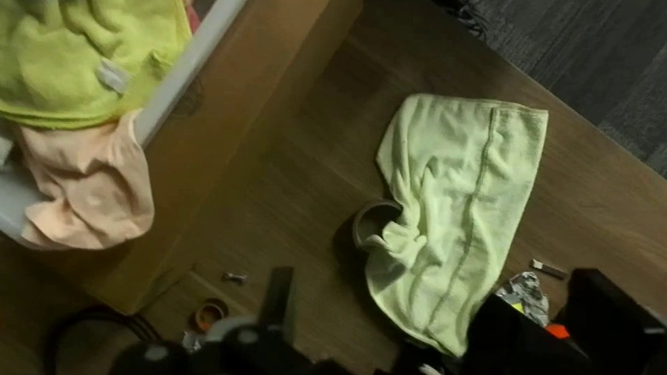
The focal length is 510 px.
distance camera the pale green cloth @ (x=460, y=206)
Give it in inches. Reply in plain English. Roughly 30.8 in from the viewpoint.
distance camera the spot at pixel (x=301, y=268)
Give it in inches. Reply in plain English. Roughly 31.4 in from the viewpoint.
distance camera the spot at pixel (x=324, y=167)
Give it in inches. Reply in plain English. Roughly 30.9 in from the viewpoint.
distance camera the spot at pixel (x=500, y=204)
Give it in inches. Reply in plain English. Roughly 30.6 in from the viewpoint.
distance camera the spot at pixel (x=376, y=246)
Give it in inches. Reply in plain English. Roughly 29.2 in from the viewpoint.
